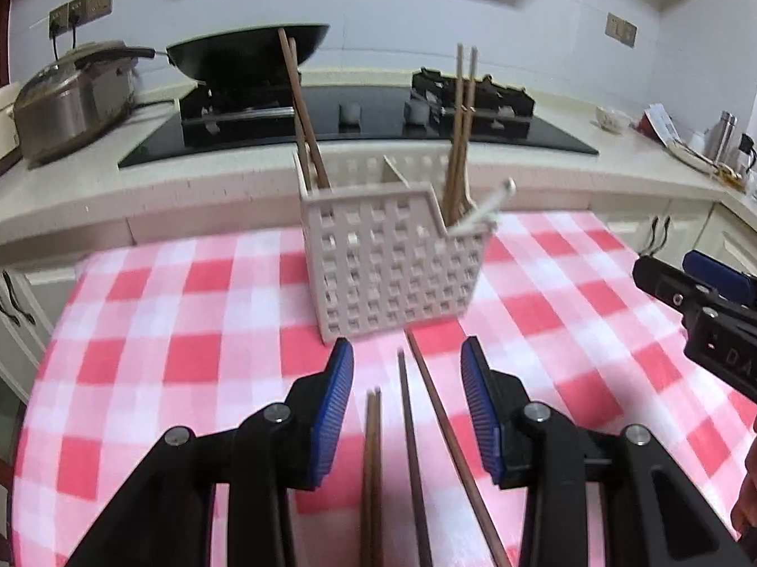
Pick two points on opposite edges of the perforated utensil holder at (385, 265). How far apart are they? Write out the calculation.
Real size ~ 14.8 cm
Opposite edges: (383, 155), (416, 321)
Apparent size = sqrt((416 - 383)**2 + (321 - 155)**2) = 169 px
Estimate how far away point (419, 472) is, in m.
0.210
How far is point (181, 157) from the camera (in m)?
0.372
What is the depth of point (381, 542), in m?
0.166
